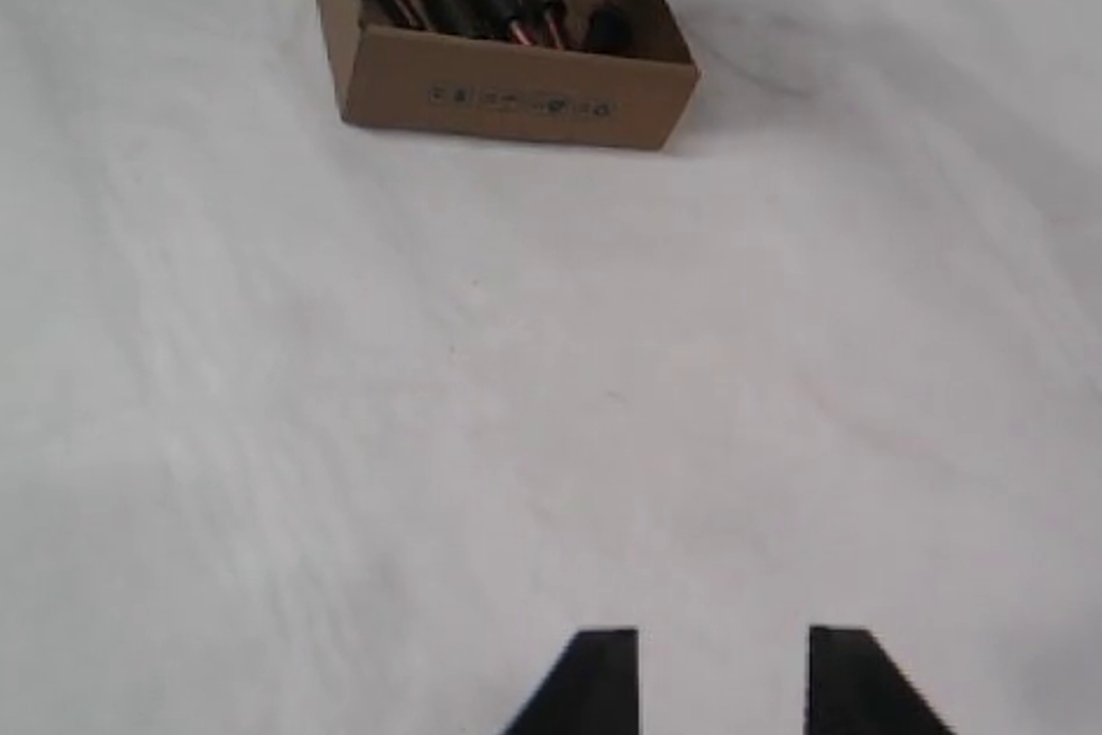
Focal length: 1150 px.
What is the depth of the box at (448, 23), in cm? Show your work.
Physical span ≈ 15.3 cm
Endpoints: (321, 23), (675, 23)
Span in the image = 675 − 321 = 354 px
Distance = focal length × physical span / span in the image = 1150 × 15.3 / 354 = 49.7 cm
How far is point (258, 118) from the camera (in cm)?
46.4
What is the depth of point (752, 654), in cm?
43.0
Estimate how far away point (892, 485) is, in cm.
49.9
